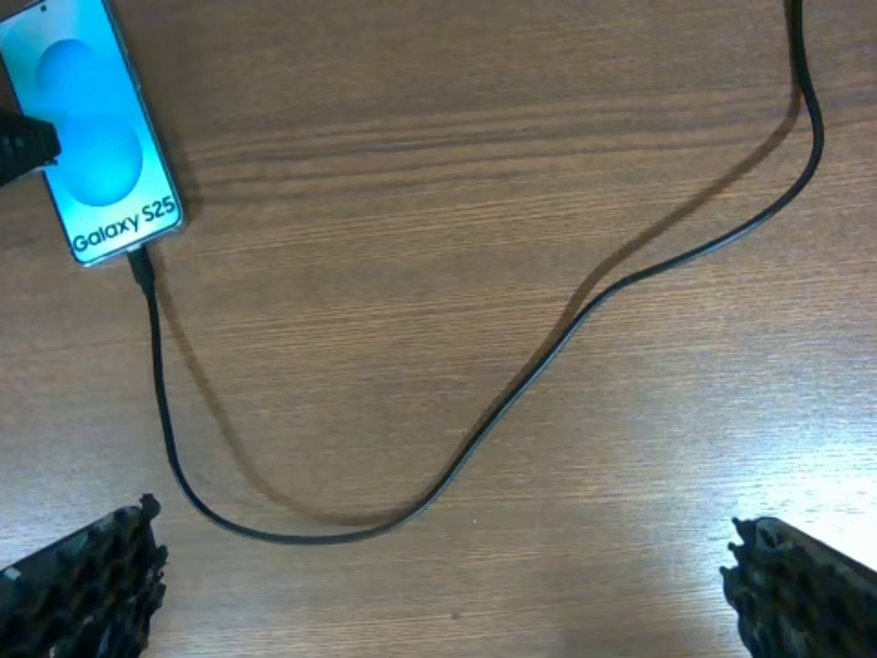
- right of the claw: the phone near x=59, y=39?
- Nope.
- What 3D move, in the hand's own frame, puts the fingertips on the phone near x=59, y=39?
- 217 millimetres to the left, 82 millimetres up and 293 millimetres forward.
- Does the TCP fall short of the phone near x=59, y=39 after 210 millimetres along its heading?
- Yep.
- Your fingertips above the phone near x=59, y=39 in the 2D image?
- Nope.
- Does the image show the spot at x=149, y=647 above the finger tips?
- Nope.
